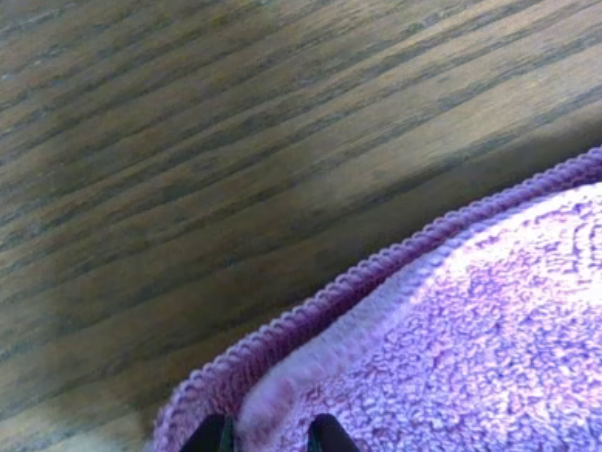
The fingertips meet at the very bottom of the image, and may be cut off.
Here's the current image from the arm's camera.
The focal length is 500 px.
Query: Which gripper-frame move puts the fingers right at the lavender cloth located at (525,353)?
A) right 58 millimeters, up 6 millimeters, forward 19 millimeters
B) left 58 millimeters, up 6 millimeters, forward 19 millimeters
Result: A) right 58 millimeters, up 6 millimeters, forward 19 millimeters
